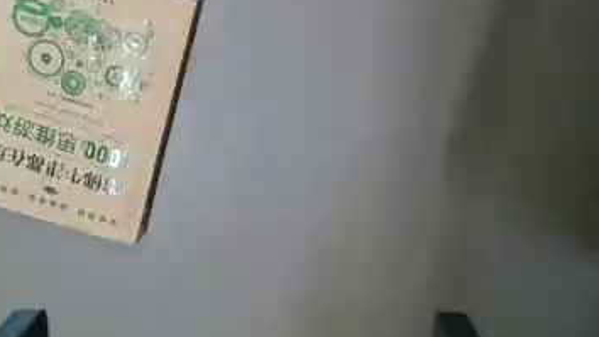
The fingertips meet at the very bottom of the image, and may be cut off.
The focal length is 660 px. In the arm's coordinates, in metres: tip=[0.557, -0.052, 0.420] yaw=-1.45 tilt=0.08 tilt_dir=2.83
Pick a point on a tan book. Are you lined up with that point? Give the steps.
Tan book: at (83, 48)
Going straight down, the gripper lands at: (295, 71)
Error right in the image ≈ -0.178 m
Error up in the image ≈ 0.023 m
Image right, in the arm's axes = (cos(yaw), sin(yaw)) = (cos(-1.45), sin(-1.45)) = (0.121, -0.993)
Image up, in the arm's axes = (-sin(yaw), cos(yaw)) = (0.993, 0.121)
Move = error right × image right + error up × image up = -0.178 × (0.121, -0.993) + 0.023 × (0.993, 0.121) = (0.001, 0.180) m
New position = tip + move = (0.557, -0.052) + (0.001, 0.180) = (0.558, 0.128) m
Length of the move = √(0.001² + 0.180²) = 0.180 m
Lined up (within 0.02 m)? 0.180 ≥ 0.02, so no
